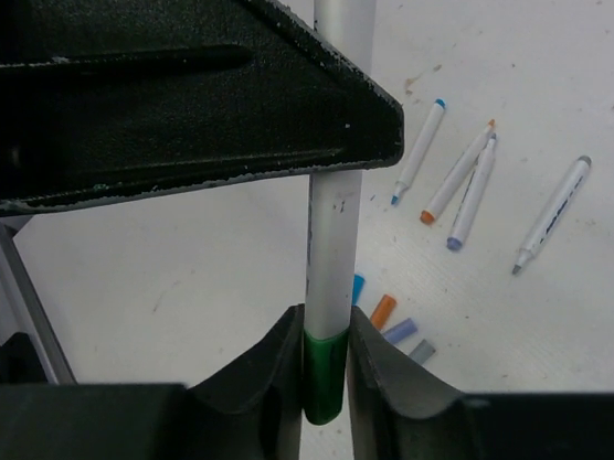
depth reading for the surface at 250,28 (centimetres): 8
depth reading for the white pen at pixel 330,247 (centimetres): 10
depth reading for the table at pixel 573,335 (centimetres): 30
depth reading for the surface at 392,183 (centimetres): 40
